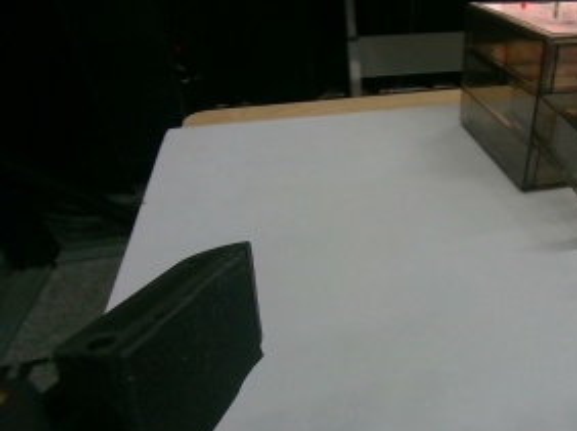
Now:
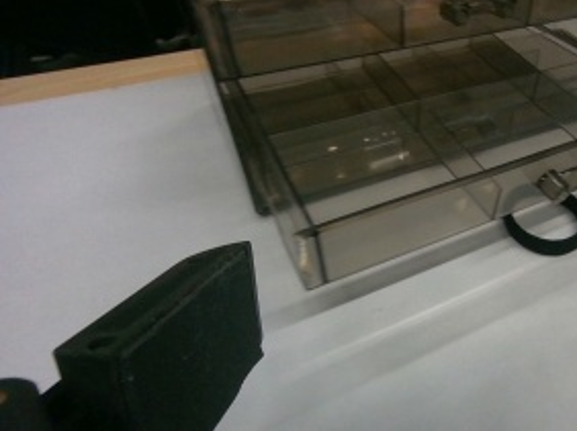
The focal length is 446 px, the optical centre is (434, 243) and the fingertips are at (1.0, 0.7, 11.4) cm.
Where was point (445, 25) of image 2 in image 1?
out of view
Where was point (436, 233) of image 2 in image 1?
out of view
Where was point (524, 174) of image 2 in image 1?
out of view
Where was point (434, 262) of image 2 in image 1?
out of view
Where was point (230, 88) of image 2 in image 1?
[543, 99]
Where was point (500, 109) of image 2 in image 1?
out of view
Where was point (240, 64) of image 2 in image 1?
[553, 84]
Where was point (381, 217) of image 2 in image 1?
out of view
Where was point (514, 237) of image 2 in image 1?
out of view
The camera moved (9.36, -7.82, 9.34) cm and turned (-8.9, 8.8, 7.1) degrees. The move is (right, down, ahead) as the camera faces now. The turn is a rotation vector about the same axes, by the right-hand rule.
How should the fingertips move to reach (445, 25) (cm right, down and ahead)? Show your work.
In image 1: out of view, so can't triangulate
Depth by eye ≈ 20.3 cm
Right of the camera = (x − centre x) × depth / focal length = (445 − 434) × 20.3 / 446 = 0.5 cm
Down from the camera = (y − centre y) × depth / focal length = (25 − 243) × 20.3 / 446 = -9.9 cm
From the fingertips = (right, down, depth) − fingertips = (0.5, -9.9, 20.3) − (1.0, 0.7, 11.4) = (-0.5, -10.6, 8.9) cm
Would closing now pinch that exact spot? no
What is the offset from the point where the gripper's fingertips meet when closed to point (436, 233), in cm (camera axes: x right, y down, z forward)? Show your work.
In image 1: out of view, so can't triangulate
Depth by eye ≈ 17.6 cm
Right of the camera = (x − centre x) × depth / focal length = (436 − 434) × 17.6 / 446 = 0.1 cm
Down from the camera = (y − centre y) × depth / focal length = (233 − 243) × 17.6 / 446 = -0.4 cm
From the fingertips = (right, down, depth) − fingertips = (0.1, -0.4, 17.6) − (1.0, 0.7, 11.4) = (-0.9, -1.1, 6.2) cm
Would closing now pinch that exact spot? no
